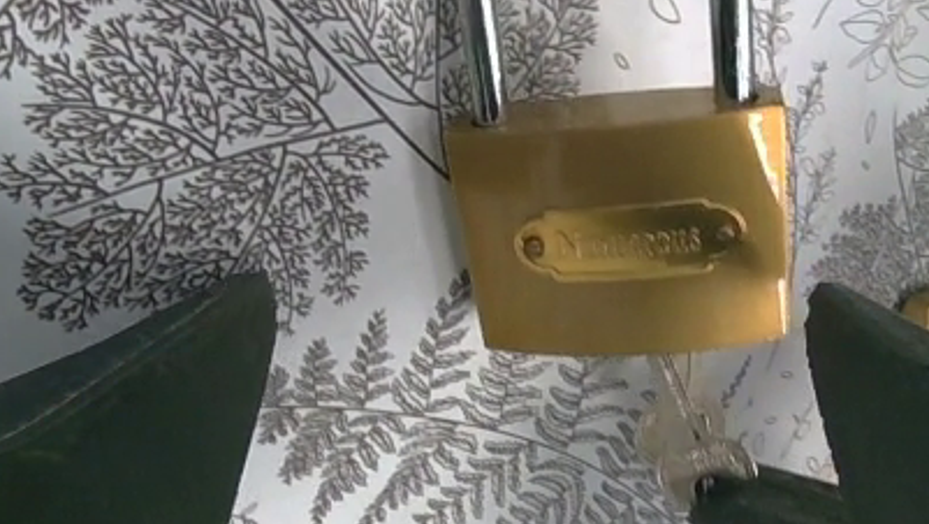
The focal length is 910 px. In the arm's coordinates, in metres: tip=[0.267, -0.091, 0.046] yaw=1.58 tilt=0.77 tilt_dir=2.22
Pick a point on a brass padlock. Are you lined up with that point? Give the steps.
Brass padlock: pixel (622, 214)
Where the gripper would land if lowered vertically: (488, 270)
Gap right in the image ≈ 0.016 m
Gap up in the image ≈ 0.013 m
Image right, in the arm's axes = (cos(yaw), sin(yaw)) = (cos(1.58), sin(1.58)) = (-0.009, 1.000)
Image up, in the arm's axes = (-sin(yaw), cos(yaw)) = (-1.000, -0.009)
Move = gap right * image right + gap up * image up = 0.016 * (-0.009, 1.000) + 0.013 * (-1.000, -0.009) = (-0.013, 0.016) m
Target = tip + move = (0.267, -0.091) + (-0.013, 0.016) = (0.254, -0.075) m
Distance to move = sqrt((-0.013)^2 + 0.016^2) = 0.021 m
Lined up (within 0.02 m)? 0.021 >= 0.02, so no
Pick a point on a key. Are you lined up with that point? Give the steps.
Key: pixel (689, 450)
Where the gripper would land if lowered vertically: (488, 270)
Gap right in the image ≈ 0.032 m
Gap up in the image ≈ -0.041 m
Image right, in the arm's axes = (cos(yaw), sin(yaw)) = (cos(1.58), sin(1.58)) = (-0.009, 1.000)
Image up, in the arm's axes = (-sin(yaw), cos(yaw)) = (-1.000, -0.009)
Move = gap right * image right + gap up * image up = 0.032 * (-0.009, 1.000) + (-0.041) * (-1.000, -0.009) = (0.041, 0.032) m
Target = tip + move = (0.267, -0.091) + (0.041, 0.032) = (0.308, -0.059) m
Distance to move = sqrt(0.041^2 + 0.032^2) = 0.052 m
Lined up (within 0.02 m)? 0.052 >= 0.02, so no
